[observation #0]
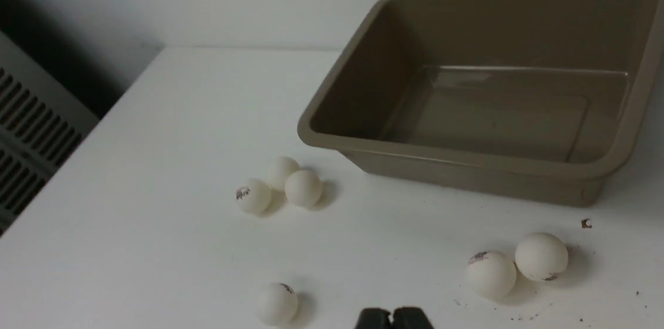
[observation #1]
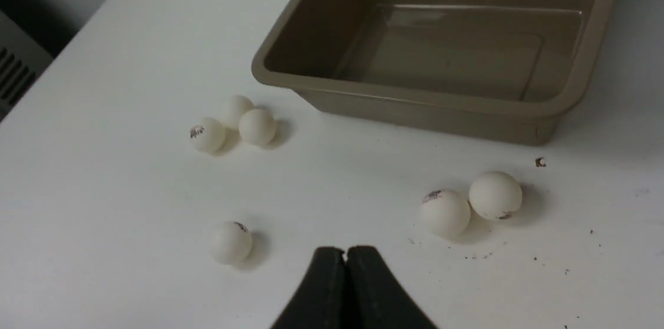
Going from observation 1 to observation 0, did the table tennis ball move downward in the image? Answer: Yes.
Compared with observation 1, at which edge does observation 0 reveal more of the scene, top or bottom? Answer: Top.
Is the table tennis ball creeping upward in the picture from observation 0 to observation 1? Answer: Yes.
